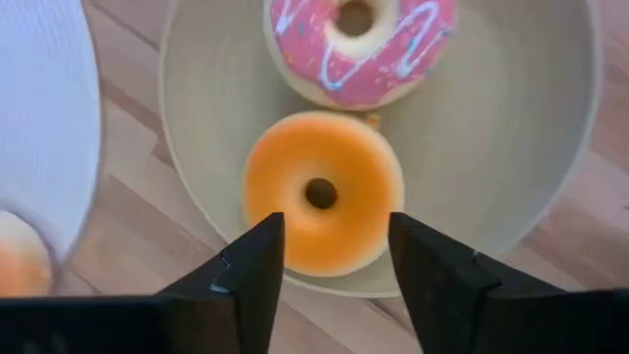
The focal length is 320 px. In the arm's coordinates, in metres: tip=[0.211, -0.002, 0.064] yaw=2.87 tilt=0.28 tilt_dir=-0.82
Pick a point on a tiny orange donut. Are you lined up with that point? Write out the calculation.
Tiny orange donut: at (324, 170)
Spot straight below the gripper: (356, 199)
Gap right in the picture ≈ -0.015 m
Gap up in the picture ≈ 0.012 m
Picture right, in the arm's axes = (cos(yaw), sin(yaw)) = (cos(2.87), sin(2.87)) = (-0.963, 0.268)
Picture up, in the arm's axes = (-sin(yaw), cos(yaw)) = (-0.268, -0.963)
Move = gap right * picture right + gap up * picture up = -0.015 * (-0.963, 0.268) + 0.012 * (-0.268, -0.963) = (0.011, -0.016) m
New position = tip + move = (0.211, -0.002) + (0.011, -0.016) = (0.222, -0.018) m
Distance to move = sqrt(0.011^2 + (-0.016)^2) = 0.019 m
Lined up (within 0.02 m)? 0.019 < 0.02, so yes
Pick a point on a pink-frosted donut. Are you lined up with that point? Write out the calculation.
Pink-frosted donut: at (352, 73)
Spot straight below the gripper: (356, 199)
Gap right in the picture ≈ -0.003 m
Gap up in the picture ≈ 0.055 m
Picture right, in the arm's axes = (cos(yaw), sin(yaw)) = (cos(2.87), sin(2.87)) = (-0.963, 0.268)
Picture up, in the arm's axes = (-sin(yaw), cos(yaw)) = (-0.268, -0.963)
Move = gap right * picture right + gap up * picture up = -0.003 * (-0.963, 0.268) + 0.055 * (-0.268, -0.963) = (-0.012, -0.054) m
New position = tip + move = (0.211, -0.002) + (-0.012, -0.054) = (0.199, -0.056) m
Distance to move = sqrt((-0.012)^2 + (-0.054)^2) = 0.055 m
Lined up (within 0.02 m)? 0.055 >= 0.02, so no
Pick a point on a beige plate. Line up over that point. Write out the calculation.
Beige plate: at (486, 132)
Spot straight below the gripper: (356, 199)
Gap right in the picture ≈ 0.060 m
Gap up in the picture ≈ 0.029 m
Picture right, in the arm's axes = (cos(yaw), sin(yaw)) = (cos(2.87), sin(2.87)) = (-0.963, 0.268)
Picture up, in the arm's axes = (-sin(yaw), cos(yaw)) = (-0.268, -0.963)
Move = gap right * picture right + gap up * picture up = 0.060 * (-0.963, 0.268) + 0.029 * (-0.268, -0.963) = (-0.066, -0.012) m
New position = tip + move = (0.211, -0.002) + (-0.066, -0.012) = (0.145, -0.014) m
Distance to move = sqrt((-0.066)^2 + (-0.012)^2) = 0.067 m
Lined up before moving (within 0.02 m)? 0.067 >= 0.02, so no
